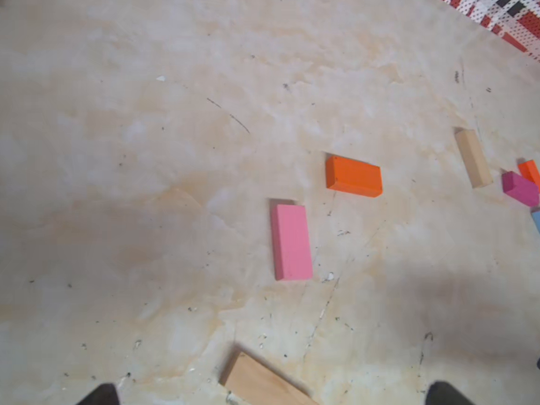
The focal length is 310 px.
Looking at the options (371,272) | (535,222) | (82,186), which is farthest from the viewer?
(535,222)

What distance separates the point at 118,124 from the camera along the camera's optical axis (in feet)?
0.818

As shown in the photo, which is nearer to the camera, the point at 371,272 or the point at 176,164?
the point at 176,164

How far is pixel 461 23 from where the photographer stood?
55.5 cm

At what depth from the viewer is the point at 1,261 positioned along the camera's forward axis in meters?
0.192

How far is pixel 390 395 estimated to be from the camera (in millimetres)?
277

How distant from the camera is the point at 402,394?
282 millimetres

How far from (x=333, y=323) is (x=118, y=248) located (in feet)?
0.610

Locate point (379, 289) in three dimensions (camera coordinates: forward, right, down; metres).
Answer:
(0.307, 0.108, 0.081)

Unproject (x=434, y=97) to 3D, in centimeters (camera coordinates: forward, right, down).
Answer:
(45.1, 23.0, -13.6)

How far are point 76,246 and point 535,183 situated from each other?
59.5cm

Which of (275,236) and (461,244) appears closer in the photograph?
(275,236)

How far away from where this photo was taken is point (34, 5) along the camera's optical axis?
0.251 metres

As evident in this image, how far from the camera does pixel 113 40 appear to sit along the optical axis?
0.885 ft

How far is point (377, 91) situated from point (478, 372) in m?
0.323

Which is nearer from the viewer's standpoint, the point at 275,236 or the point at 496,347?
the point at 275,236

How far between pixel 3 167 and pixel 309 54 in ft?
0.991

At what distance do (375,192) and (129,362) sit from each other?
0.855 ft

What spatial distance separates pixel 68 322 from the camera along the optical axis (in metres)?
0.196

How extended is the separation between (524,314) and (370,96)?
0.325m

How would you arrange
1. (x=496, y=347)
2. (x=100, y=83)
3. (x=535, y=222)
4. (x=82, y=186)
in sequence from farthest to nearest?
(x=535, y=222) > (x=496, y=347) > (x=100, y=83) > (x=82, y=186)

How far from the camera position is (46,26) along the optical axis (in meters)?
0.249

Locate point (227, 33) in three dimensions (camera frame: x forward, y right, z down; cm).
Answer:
(32.5, -4.2, -15.6)
